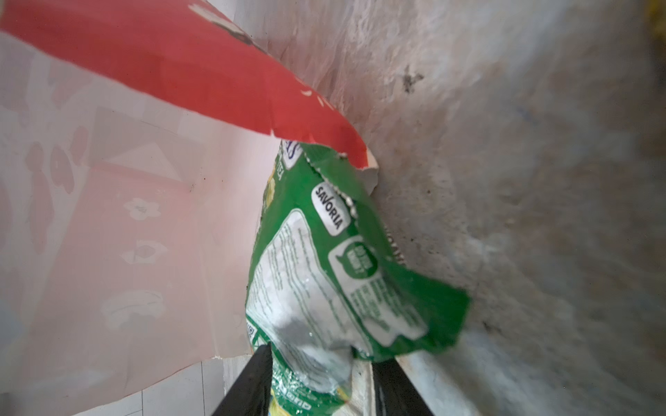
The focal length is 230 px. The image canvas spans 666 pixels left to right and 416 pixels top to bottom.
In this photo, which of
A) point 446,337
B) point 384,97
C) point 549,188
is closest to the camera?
point 549,188

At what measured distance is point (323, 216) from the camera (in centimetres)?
7.9

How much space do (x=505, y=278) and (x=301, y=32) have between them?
19.0cm

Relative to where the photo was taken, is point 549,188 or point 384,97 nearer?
point 549,188

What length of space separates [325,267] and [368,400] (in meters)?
0.09

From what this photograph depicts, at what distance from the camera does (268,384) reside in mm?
84

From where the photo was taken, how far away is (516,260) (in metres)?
0.07

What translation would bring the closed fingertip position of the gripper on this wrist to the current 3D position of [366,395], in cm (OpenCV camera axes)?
(2.6, 3.5, 3.0)

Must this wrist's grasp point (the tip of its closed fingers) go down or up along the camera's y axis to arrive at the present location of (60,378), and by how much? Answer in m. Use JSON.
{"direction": "down", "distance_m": 0.035}

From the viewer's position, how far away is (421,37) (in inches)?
3.55

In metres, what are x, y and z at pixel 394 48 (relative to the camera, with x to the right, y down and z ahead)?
(0.032, -0.072, 0.101)

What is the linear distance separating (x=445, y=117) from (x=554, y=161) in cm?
3.5

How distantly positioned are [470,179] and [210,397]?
749 mm

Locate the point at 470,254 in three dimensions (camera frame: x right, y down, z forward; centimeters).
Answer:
(5.1, 1.0, 7.9)

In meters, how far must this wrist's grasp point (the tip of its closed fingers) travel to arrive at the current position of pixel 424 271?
0.05

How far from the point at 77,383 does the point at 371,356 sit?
183mm

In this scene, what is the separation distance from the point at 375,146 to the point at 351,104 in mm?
31

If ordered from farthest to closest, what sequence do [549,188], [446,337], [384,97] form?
[384,97] > [446,337] > [549,188]

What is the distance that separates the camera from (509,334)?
7.0cm

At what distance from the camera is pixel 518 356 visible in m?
0.07

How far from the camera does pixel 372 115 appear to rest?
0.375ft

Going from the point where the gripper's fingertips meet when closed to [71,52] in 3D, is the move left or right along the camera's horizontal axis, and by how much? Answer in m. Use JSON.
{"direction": "left", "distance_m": 0.053}

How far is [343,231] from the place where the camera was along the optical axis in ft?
0.25

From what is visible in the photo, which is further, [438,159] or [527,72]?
[438,159]

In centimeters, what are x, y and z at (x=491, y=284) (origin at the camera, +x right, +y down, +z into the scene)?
(5.4, 1.8, 7.4)

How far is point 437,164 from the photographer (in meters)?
0.09

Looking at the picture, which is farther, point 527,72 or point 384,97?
point 384,97
